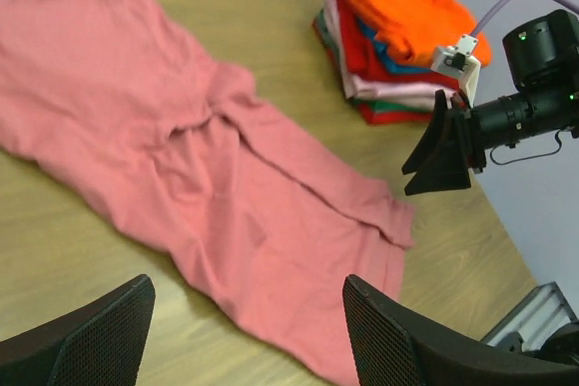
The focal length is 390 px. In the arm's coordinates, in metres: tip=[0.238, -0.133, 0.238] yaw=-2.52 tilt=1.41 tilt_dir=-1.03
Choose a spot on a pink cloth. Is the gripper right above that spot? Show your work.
Pink cloth: pixel (78, 78)
Where the gripper would land: (124, 372)
Gap right in the image ≈ -0.098 m
Gap up in the image ≈ 0.278 m
Image right, in the arm's axes = (cos(yaw), sin(yaw)) = (cos(-2.52), sin(-2.52)) = (-0.813, -0.582)
Image up, in the arm's axes = (-sin(yaw), cos(yaw)) = (0.582, -0.813)
Move = gap right × image right + gap up × image up = -0.098 × (-0.813, -0.582) + 0.278 × (0.582, -0.813) = (0.241, -0.169) m
Goal = tip + move = (0.238, -0.133) + (0.241, -0.169) = (0.479, -0.302) m
Distance to move = √(0.241² + (-0.169)²) = 0.294 m
Lined up (within 0.02 m)? 0.294 ≥ 0.02, so no
